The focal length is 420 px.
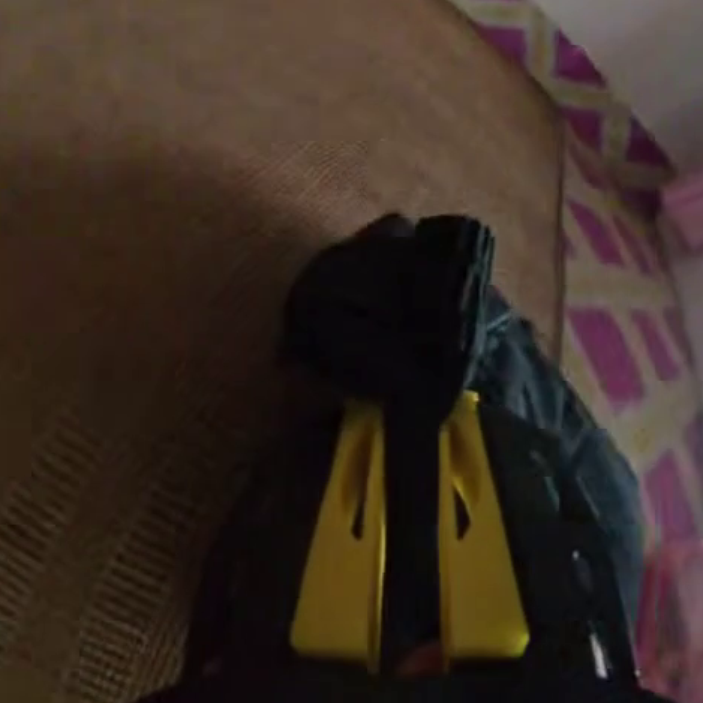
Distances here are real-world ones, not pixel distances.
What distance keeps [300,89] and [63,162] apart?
281 millimetres

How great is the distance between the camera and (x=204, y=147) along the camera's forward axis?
13.09 inches

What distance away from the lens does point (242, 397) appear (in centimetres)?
25.7

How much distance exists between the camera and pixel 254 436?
0.813ft

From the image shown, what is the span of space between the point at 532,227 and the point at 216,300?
0.511 m

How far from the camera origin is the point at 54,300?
22.3 centimetres

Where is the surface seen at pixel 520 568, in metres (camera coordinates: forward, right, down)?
(0.062, 0.028, 0.037)

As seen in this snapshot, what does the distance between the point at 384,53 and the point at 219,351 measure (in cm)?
60.5

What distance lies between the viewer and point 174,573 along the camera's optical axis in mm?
191

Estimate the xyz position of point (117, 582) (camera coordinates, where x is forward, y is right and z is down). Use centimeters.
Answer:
(17.6, -12.0, 10.8)

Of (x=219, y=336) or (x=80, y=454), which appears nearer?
(x=80, y=454)

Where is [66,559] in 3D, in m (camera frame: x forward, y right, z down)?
(0.169, -0.143, 0.095)

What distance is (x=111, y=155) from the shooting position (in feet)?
0.928

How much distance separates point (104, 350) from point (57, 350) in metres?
0.027

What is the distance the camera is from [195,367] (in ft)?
0.823

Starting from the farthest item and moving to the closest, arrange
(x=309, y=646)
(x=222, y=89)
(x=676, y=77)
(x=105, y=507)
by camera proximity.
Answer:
(x=676, y=77)
(x=222, y=89)
(x=105, y=507)
(x=309, y=646)

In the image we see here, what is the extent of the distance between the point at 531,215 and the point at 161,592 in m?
0.671

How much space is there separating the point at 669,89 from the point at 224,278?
5.259ft

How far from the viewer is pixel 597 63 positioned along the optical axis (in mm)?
1091

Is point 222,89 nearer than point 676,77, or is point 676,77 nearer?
point 222,89

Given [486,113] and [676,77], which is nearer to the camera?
[486,113]

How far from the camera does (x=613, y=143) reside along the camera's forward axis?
124.2 centimetres

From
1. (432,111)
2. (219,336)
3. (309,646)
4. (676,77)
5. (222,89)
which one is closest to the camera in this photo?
(309,646)
